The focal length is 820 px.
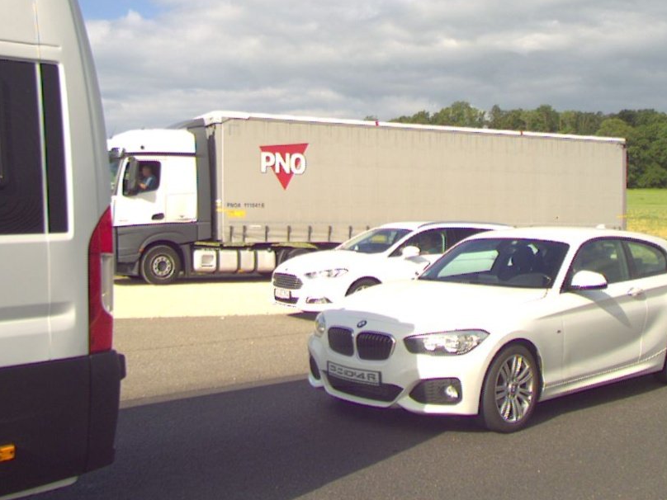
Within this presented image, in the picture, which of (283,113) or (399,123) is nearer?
(283,113)

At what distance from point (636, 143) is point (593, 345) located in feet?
69.2

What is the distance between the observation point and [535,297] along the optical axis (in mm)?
6158

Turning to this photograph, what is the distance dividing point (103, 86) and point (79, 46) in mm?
205

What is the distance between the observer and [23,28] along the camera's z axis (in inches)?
125

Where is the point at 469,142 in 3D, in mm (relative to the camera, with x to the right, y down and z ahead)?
(3823, -2954, 23278)

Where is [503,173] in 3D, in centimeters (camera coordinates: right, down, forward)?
(492, -215, 2383)

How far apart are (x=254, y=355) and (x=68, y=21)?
19.5 feet

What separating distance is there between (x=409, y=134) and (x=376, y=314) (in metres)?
16.8

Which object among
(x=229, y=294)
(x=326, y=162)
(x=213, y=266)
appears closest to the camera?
(x=229, y=294)

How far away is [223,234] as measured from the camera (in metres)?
20.0

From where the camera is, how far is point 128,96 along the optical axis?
3.44 meters

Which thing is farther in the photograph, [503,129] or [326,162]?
[503,129]

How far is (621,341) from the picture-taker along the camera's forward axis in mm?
6860

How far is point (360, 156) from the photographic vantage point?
21.7 m

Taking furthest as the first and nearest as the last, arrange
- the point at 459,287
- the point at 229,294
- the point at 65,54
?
the point at 229,294 > the point at 459,287 > the point at 65,54

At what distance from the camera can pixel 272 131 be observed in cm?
2047

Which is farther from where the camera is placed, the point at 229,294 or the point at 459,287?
the point at 229,294

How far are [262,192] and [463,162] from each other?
6.19m

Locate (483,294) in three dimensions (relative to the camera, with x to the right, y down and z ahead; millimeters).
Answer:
(1103, 316, 6101)

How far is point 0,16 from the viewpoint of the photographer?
3.12 meters

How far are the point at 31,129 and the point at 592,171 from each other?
24.2 metres

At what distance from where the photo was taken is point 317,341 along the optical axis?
6452 millimetres
